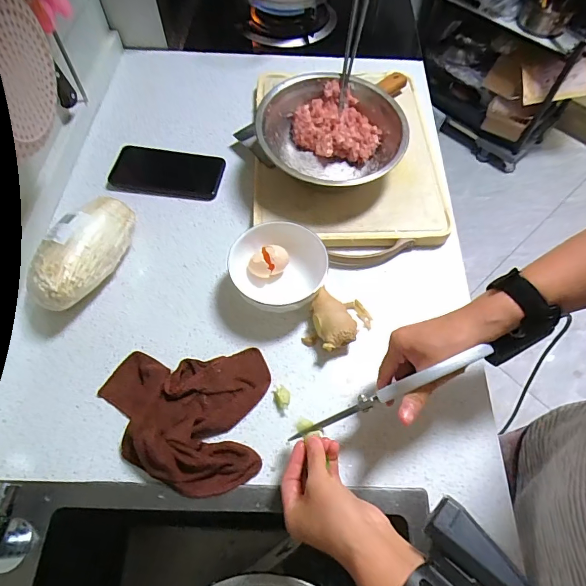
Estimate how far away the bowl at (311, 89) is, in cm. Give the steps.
Edge pixels: (255, 129), (409, 130)
Real size: about 22.4 cm
Apparent size = sqrt((409 - 255)^2 + (130 - 129)^2) = 154 px
Focal length: about 410 px
Depth = focal length * real size / apparent size = 410 * 22.4 / 154 = 59.6 cm
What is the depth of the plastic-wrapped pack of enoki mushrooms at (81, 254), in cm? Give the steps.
Edge pixels: (127, 205), (33, 300)
Real size: about 16.8 cm
Apparent size = sqrt((127 - 33)^2 + (300 - 205)^2) = 134 px
Depth = focal length * real size / apparent size = 410 * 16.8 / 134 = 51.4 cm
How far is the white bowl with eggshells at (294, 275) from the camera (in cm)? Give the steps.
Edge pixels: (227, 267), (328, 267)
Real size: about 12.8 cm
Apparent size = 328 - 227 = 101 px
Depth = focal length * real size / apparent size = 410 * 12.8 / 101 = 52.0 cm
